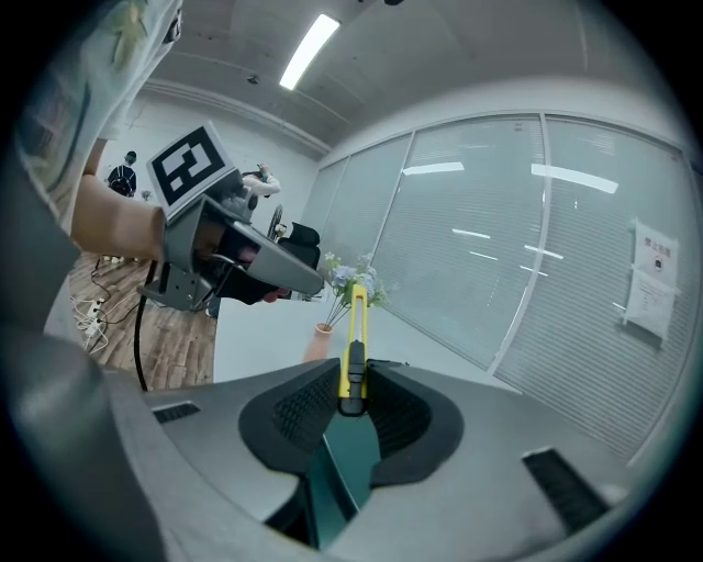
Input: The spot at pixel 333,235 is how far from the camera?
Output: 2.03 meters, roughly.
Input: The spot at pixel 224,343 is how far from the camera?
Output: 0.35 meters, roughly.
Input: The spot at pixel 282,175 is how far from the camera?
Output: 2.79 meters, roughly.
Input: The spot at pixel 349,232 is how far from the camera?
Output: 1.77 meters, roughly.
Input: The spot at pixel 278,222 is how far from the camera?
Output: 2.57 meters, roughly.
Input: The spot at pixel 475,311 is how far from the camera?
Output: 0.76 meters, roughly.
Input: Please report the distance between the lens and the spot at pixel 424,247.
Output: It's 1.06 meters away.
